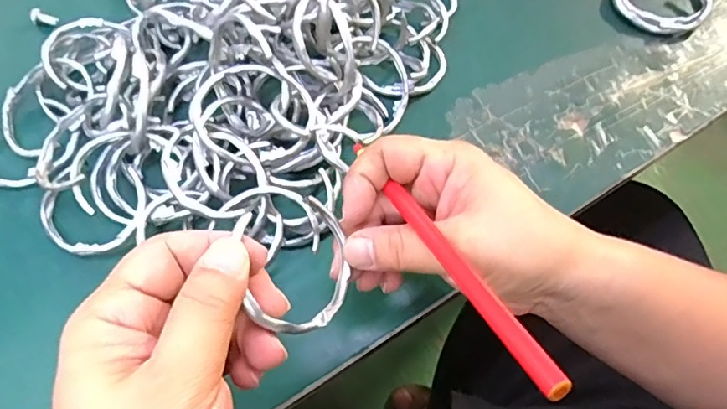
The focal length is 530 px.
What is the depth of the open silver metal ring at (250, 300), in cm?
22.6
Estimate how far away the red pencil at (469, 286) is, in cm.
22.2
